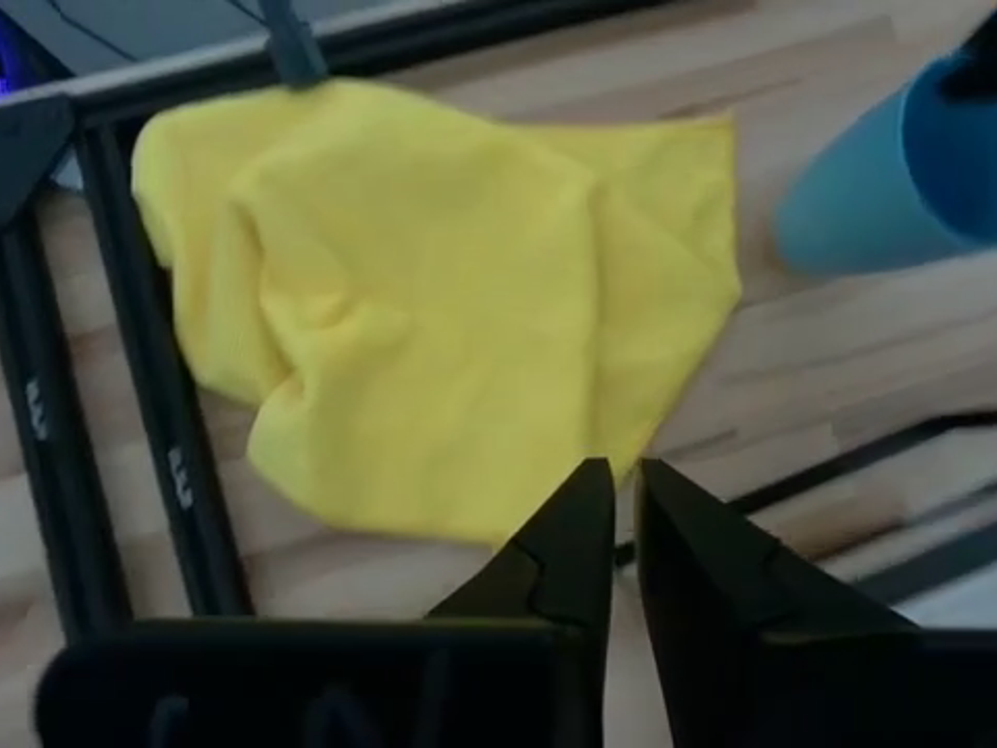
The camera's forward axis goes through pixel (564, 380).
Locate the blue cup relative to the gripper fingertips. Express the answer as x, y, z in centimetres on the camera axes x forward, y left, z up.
17.2, -14.7, 11.8

